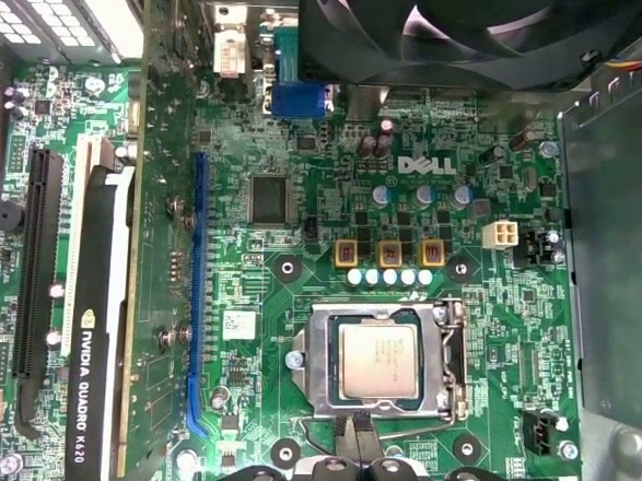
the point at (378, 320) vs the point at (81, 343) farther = point at (378, 320)
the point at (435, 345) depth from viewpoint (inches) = 7.1
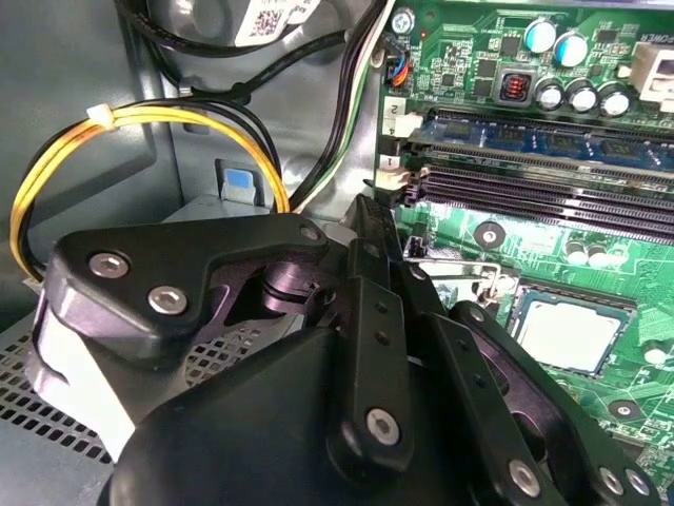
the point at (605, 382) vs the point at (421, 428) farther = point at (605, 382)
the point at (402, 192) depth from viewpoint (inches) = 6.1
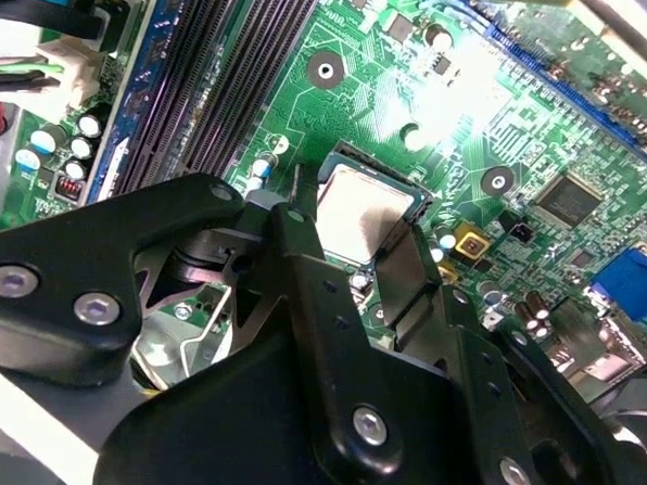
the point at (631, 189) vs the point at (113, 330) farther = point at (631, 189)
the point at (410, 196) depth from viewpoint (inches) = 6.2
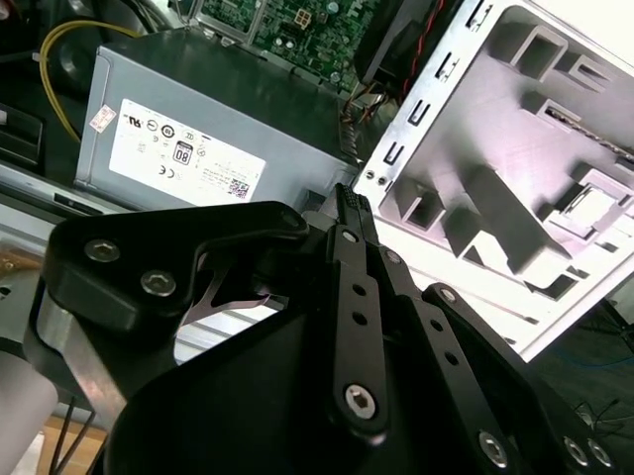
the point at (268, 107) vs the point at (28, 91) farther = point at (28, 91)
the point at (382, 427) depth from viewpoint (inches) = 2.4
